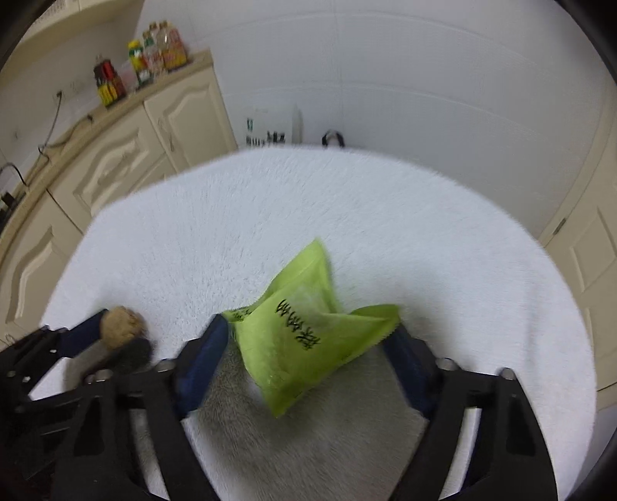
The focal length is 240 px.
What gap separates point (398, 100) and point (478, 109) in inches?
12.27

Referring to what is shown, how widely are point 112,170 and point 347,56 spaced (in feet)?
2.673

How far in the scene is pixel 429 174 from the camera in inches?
7.16

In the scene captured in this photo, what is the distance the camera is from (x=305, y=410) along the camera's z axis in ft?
0.317

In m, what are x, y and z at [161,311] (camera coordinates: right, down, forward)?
(-0.091, 0.038, 0.131)

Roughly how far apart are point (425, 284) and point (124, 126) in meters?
0.779

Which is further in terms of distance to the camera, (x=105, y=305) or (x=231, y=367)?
(x=105, y=305)

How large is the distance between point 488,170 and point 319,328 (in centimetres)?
106.6

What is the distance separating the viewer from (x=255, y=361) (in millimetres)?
100

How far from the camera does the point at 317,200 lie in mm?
170

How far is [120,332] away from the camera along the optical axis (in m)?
0.112

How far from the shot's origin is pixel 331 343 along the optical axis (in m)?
0.095

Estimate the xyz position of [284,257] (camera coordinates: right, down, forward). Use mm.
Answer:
(-11, 3, 145)

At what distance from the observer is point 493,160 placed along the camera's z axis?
679 millimetres

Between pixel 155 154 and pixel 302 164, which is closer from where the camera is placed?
pixel 302 164

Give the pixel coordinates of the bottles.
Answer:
(154, 58)

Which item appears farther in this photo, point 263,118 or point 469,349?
point 263,118

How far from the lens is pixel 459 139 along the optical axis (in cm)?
68.6
